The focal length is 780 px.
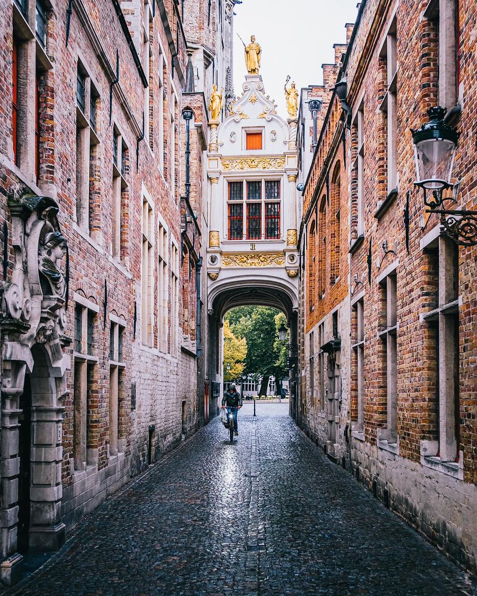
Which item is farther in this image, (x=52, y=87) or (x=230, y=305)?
(x=230, y=305)

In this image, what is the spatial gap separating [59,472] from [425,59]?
5.92 m

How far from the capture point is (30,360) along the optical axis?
688 centimetres

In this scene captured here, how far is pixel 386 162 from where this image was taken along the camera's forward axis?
37.9 ft

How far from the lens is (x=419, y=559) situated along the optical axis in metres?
6.98

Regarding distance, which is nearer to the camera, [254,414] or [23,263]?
[23,263]

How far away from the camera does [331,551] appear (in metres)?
7.45

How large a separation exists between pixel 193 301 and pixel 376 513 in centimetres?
1926

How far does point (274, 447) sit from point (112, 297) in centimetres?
930

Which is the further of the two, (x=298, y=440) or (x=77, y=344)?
(x=298, y=440)

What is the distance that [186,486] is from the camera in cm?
1210

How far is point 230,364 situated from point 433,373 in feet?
189

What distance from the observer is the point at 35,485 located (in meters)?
7.70

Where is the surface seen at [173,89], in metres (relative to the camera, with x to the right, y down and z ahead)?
(-1.77, -5.69, 21.09)

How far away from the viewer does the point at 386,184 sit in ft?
38.2

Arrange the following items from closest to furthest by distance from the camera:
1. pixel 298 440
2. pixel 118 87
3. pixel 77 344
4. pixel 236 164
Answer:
pixel 77 344 < pixel 118 87 < pixel 298 440 < pixel 236 164

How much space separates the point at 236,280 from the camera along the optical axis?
3453 centimetres

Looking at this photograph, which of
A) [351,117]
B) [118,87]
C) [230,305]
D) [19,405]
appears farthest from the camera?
[230,305]

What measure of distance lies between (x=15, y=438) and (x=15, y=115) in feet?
9.95

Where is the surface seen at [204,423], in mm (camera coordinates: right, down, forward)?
(-1323, 4890, 30354)

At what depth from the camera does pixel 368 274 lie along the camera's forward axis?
1250cm

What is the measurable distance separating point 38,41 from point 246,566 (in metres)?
5.44

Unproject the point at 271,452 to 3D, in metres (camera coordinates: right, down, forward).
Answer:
(0.78, 3.65, 18.38)
